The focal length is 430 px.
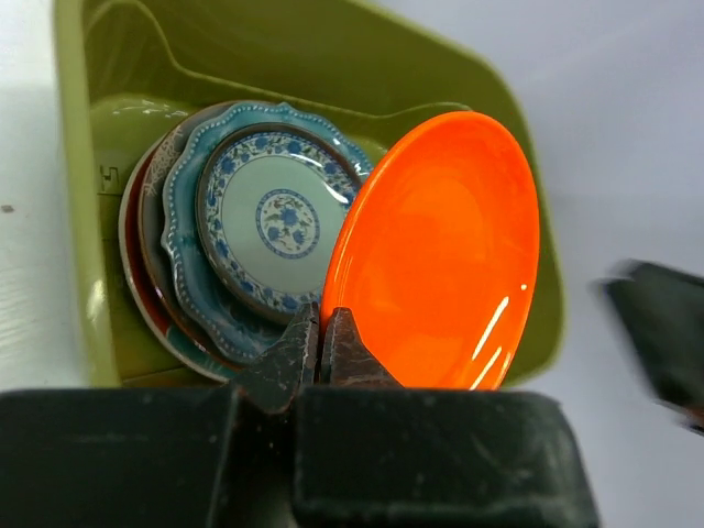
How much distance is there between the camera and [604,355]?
1.554 ft

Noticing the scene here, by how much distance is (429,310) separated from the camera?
203 mm

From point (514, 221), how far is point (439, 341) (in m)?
0.07

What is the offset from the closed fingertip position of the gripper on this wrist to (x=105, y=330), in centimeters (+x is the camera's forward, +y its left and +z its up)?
(0.2, 7.9, -0.5)

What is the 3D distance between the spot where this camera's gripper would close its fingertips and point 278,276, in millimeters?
161

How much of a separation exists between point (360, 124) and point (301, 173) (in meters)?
0.14

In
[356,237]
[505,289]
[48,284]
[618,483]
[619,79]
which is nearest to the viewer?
[356,237]

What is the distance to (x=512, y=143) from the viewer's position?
188 mm

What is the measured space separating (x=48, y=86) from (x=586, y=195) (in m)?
0.48

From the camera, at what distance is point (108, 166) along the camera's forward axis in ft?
0.97

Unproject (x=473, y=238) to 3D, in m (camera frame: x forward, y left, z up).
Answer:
(0.210, -0.063, 0.015)

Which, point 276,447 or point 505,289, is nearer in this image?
point 276,447

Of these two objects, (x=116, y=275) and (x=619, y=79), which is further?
(x=619, y=79)

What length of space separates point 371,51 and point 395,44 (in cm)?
1.9

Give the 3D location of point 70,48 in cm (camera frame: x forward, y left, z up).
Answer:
(16.0, 10.2, 8.2)

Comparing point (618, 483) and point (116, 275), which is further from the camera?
point (618, 483)

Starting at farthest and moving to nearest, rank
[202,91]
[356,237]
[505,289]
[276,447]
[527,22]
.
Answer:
[527,22], [202,91], [505,289], [356,237], [276,447]

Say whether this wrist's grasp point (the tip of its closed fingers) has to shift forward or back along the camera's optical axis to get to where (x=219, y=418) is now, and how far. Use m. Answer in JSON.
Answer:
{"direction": "back", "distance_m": 0.111}

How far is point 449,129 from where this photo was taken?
0.545ft

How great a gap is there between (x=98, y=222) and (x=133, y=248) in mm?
118

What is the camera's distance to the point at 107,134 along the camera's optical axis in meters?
0.30

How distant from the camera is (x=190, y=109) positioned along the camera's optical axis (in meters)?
0.34

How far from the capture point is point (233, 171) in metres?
0.30

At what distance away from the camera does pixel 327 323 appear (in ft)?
0.42

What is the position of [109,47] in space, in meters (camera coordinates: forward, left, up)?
(0.244, 0.134, 0.126)

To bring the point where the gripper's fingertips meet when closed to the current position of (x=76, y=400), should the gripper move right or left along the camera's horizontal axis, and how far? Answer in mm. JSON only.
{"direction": "left", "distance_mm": 16}

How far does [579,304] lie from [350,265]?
1.367 ft
